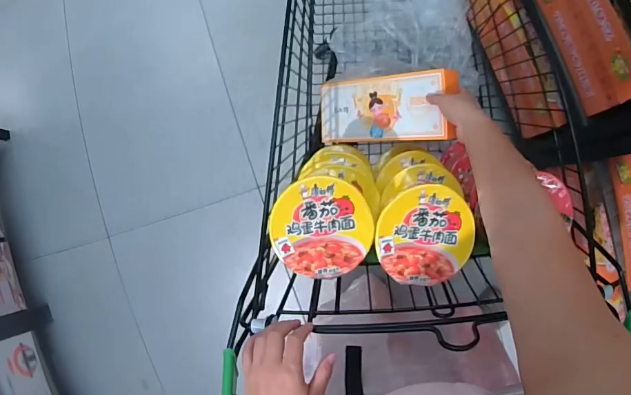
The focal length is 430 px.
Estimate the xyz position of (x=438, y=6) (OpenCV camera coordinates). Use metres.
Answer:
(0.287, -0.422, 0.867)

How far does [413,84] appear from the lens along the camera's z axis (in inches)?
27.29

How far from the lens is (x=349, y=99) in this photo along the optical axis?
786mm

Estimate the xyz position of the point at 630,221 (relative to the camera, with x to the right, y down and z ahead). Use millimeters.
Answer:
(697, 93, 755)

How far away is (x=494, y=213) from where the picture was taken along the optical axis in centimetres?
42.7

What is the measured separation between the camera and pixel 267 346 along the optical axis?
17.42 inches

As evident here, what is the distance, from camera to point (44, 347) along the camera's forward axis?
54.99 inches

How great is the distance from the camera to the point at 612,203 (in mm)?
807

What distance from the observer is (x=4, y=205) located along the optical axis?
1.491m

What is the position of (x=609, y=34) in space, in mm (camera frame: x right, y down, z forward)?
(558, -269, 613)

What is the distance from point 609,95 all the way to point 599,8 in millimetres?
184

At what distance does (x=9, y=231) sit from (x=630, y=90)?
6.998 feet

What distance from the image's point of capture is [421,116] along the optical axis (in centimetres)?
69.3

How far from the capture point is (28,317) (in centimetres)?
136.2
